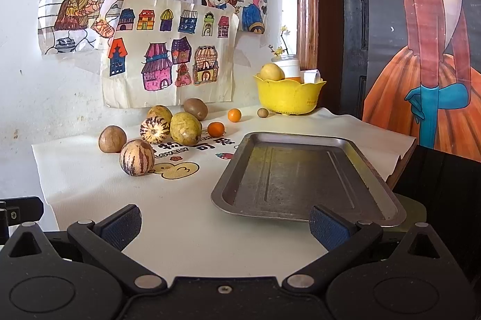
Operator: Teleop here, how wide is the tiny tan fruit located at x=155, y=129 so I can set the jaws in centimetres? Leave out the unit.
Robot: 5.3
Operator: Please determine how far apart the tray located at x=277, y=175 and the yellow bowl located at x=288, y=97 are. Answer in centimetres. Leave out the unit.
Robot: 37.2
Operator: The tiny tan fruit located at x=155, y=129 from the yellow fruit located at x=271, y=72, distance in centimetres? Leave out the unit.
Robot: 36.0
